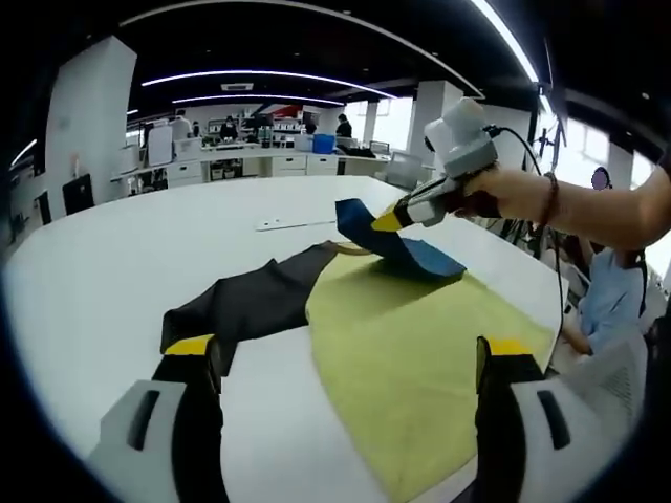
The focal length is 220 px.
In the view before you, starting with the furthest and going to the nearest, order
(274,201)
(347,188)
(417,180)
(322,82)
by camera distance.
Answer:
1. (322,82)
2. (417,180)
3. (347,188)
4. (274,201)

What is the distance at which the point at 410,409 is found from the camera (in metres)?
0.171

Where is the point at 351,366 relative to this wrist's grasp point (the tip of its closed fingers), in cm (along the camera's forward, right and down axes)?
(9.1, 0.9, 8.0)

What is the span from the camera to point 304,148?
9.137 feet

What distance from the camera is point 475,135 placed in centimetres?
17.5

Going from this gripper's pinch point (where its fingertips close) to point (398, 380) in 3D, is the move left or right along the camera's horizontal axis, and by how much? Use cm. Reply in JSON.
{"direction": "right", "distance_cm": 6.0}

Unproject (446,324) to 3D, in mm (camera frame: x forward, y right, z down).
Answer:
(285, 147, 114)

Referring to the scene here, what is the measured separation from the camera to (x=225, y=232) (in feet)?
1.513

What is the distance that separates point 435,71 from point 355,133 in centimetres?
339.5

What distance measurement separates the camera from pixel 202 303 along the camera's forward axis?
0.252 metres

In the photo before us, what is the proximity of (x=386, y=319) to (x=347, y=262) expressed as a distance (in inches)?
5.67

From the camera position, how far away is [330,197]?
0.791 m

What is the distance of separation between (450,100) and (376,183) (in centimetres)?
422.5

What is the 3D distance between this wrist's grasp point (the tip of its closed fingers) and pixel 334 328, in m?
0.146

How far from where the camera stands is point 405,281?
1.214ft

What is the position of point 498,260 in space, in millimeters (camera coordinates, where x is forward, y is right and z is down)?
(494, 413, 39)

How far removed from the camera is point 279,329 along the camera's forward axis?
0.816 ft

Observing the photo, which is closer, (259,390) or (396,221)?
(259,390)

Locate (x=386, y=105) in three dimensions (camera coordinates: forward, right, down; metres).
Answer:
(5.566, 1.217, -4.194)

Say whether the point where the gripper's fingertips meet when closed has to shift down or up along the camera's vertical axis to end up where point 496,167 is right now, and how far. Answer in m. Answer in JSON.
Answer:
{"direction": "up", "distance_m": 0.134}

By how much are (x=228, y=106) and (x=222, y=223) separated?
7.048 m

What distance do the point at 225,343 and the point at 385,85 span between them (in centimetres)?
625.6

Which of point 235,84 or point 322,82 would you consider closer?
point 235,84

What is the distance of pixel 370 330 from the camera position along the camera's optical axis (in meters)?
0.267

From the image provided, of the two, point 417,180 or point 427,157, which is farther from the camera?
point 427,157

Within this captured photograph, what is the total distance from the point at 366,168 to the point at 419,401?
11.620 ft

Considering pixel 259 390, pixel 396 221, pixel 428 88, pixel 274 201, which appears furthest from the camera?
pixel 428 88
